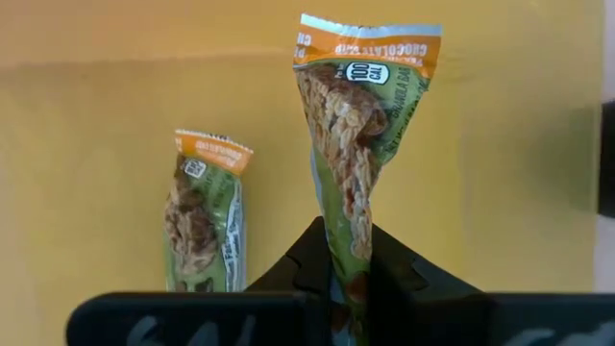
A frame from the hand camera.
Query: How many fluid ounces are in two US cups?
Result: Two US cups hold 16 US fluid ounces.
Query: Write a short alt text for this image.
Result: Two packaged snack bars over a yellow surface, one at a black gripper.
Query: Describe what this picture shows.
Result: A dark gripper is at the bottom of the view with a green and orange snack bar package at its jaws, while a similar package lies on a yellowish surface to the left.
Query: Is the separation between the surface at (300, 203) and the camera under 30 centimetres? (yes/no)
Result: Yes.
Query: Looking at this photo, what's the depth of the surface at (215, 74)?
Result: About 15.0 centimetres.
Query: which one is more distant the surface at (211, 58) or the wrapper seen at (353, 229)
Result: The surface at (211, 58).
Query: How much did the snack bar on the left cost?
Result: Can't tell from the photo.
